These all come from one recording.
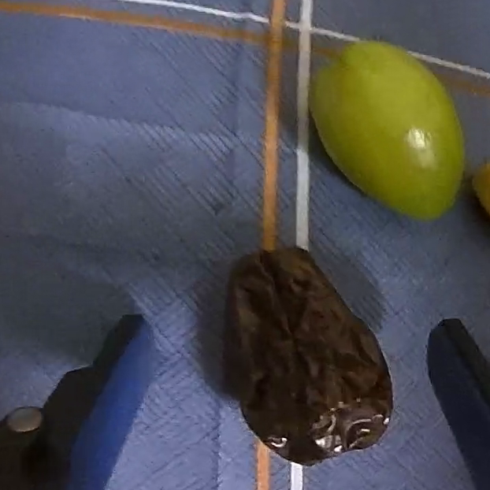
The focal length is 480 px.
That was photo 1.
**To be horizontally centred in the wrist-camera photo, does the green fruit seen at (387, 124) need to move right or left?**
Left.

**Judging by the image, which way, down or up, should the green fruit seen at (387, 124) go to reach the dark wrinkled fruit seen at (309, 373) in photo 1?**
Down.

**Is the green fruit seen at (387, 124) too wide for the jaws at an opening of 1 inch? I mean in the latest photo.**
Yes.

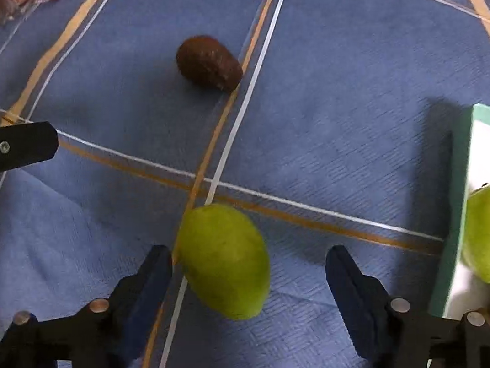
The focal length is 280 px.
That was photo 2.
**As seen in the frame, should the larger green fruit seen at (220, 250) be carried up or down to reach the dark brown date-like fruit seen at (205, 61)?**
Up.

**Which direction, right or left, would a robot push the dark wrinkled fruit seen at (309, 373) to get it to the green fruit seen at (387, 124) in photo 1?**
Right.

